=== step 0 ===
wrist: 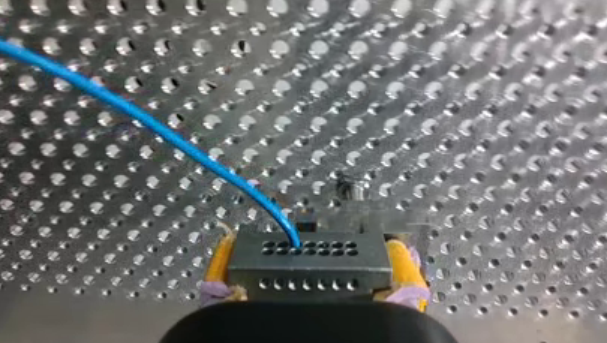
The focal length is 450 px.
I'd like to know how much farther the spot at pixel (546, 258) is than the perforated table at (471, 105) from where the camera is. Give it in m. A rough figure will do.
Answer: ~0.04 metres
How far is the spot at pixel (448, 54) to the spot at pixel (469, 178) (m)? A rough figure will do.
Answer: ~0.07 metres
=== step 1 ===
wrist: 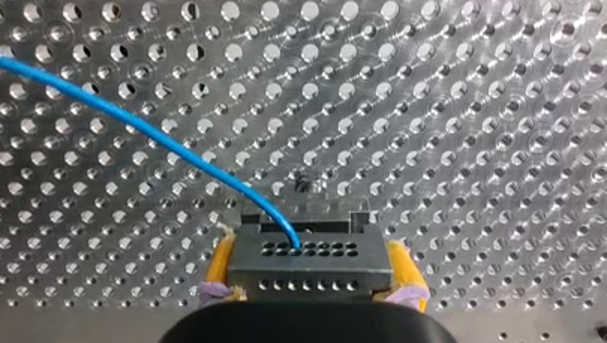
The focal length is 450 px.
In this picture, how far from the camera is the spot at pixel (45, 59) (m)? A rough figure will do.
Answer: ~0.24 metres
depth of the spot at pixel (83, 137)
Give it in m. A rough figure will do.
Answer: ~0.26 metres
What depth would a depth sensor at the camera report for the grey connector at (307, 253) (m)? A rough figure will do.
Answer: ~0.14 metres
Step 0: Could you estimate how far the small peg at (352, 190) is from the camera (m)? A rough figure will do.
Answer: ~0.26 metres
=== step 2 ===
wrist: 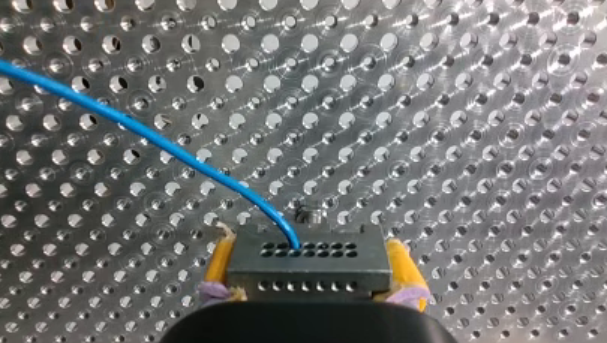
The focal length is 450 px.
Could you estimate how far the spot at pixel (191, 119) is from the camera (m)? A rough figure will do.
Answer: ~0.24 metres
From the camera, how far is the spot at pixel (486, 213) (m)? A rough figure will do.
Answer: ~0.26 metres
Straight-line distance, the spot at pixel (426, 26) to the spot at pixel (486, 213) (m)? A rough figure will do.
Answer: ~0.11 metres
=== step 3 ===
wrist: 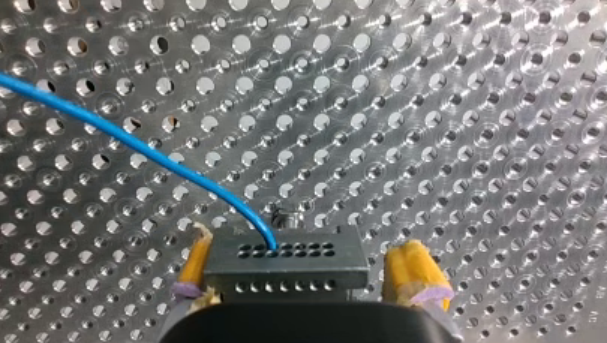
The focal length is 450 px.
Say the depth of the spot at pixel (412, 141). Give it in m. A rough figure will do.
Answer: ~0.25 metres
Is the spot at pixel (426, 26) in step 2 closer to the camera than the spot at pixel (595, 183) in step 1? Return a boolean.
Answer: true
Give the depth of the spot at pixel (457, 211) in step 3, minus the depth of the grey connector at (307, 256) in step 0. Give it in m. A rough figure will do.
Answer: 0.14 metres
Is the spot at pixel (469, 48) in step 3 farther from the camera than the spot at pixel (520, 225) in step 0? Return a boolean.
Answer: false
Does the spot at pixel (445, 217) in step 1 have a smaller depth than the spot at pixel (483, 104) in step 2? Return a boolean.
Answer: false
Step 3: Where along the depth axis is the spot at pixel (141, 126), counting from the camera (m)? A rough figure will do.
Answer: ~0.24 metres
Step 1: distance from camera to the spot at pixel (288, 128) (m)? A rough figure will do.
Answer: ~0.25 metres
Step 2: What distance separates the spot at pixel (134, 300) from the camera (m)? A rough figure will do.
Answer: ~0.29 metres
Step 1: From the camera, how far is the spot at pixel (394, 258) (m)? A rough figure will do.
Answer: ~0.14 metres
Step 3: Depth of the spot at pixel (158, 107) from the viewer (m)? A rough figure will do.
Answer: ~0.23 metres
